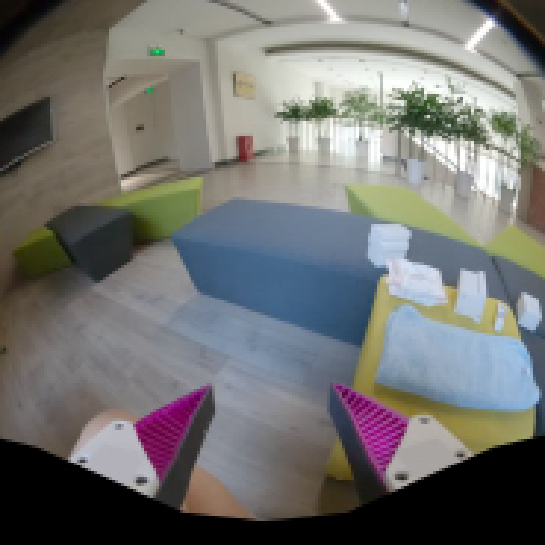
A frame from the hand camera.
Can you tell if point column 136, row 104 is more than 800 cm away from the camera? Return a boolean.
False
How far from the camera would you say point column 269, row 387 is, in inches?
Point column 269, row 387 sits about 32.3 in away.
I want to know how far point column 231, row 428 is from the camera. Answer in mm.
The camera is 689 mm from point column 231, row 428.
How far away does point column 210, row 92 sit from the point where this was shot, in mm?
Somewhere near 4039 mm.
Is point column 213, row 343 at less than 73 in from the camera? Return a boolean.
True
